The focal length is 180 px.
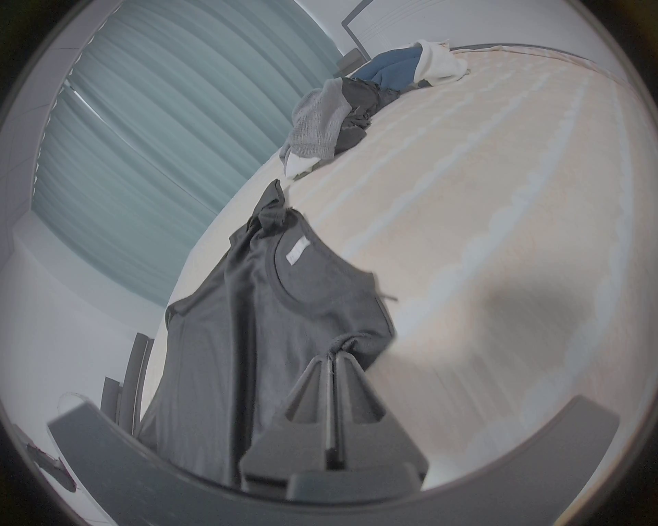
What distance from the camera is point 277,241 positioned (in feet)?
0.754

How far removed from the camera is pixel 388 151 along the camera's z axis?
0.193 metres

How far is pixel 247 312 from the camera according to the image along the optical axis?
0.183 metres

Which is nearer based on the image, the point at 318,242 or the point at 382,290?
the point at 382,290

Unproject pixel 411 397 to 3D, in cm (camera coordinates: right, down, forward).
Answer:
(4.1, 6.6, 6.9)

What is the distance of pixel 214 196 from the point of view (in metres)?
1.308

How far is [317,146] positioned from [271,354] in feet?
0.966

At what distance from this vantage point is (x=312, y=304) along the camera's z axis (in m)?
0.136

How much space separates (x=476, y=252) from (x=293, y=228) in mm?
192

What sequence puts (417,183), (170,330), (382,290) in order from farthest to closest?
(170,330) → (417,183) → (382,290)

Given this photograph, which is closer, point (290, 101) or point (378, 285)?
point (378, 285)

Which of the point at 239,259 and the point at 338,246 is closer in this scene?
the point at 338,246

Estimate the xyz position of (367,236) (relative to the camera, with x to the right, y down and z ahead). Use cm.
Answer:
(3.3, -2.2, 14.3)

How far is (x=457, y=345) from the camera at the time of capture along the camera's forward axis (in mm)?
69

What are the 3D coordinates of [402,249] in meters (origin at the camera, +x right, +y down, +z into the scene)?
(0.051, -0.010, 0.118)

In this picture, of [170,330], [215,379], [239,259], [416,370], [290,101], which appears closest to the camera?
[416,370]

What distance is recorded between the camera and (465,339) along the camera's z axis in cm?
6.8

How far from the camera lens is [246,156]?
121.1cm

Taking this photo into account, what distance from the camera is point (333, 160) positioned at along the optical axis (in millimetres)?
279

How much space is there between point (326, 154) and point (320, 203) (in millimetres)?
108

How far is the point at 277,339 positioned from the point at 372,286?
0.093 meters

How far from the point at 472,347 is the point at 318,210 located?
20.0cm

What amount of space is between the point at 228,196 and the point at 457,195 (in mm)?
1662
